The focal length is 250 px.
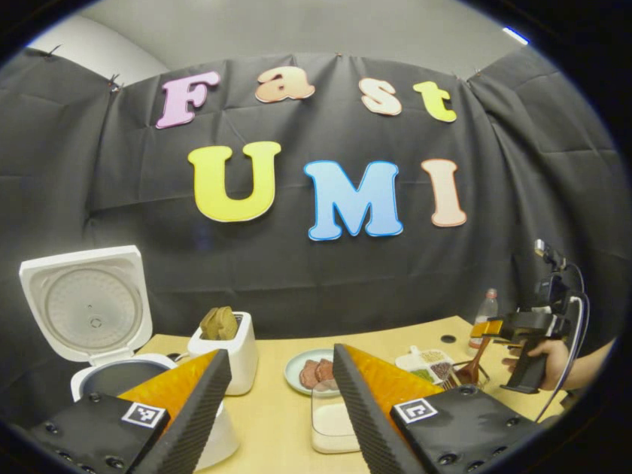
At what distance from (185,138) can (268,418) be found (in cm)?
112.6

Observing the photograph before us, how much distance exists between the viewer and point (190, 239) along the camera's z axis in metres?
0.819

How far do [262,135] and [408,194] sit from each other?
623 mm

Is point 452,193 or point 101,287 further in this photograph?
point 452,193

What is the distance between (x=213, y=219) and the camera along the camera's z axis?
32.60 inches

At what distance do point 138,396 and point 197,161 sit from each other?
93.8cm

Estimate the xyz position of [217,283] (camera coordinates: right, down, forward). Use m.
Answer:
(-0.372, 0.202, 0.841)

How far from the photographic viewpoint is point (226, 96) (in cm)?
81.4

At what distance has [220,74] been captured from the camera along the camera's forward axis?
803mm

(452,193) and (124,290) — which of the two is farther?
(452,193)

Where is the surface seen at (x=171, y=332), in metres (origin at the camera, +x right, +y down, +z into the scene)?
(-0.608, 0.471, 0.816)

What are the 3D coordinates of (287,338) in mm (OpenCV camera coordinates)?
(-105, 466, 884)

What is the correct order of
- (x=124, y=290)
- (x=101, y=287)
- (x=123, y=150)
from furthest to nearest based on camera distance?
(x=123, y=150) → (x=124, y=290) → (x=101, y=287)

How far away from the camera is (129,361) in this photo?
1.072 feet

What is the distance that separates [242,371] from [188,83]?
4.334 feet

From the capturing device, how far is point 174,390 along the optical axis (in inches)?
2.92

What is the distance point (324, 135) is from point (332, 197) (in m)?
0.283

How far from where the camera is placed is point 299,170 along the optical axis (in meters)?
0.854

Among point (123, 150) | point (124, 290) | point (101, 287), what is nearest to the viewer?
point (101, 287)

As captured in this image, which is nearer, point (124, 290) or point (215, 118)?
point (124, 290)

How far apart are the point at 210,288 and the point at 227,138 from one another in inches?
26.76

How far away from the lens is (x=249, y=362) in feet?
1.754

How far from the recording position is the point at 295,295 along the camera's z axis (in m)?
0.875
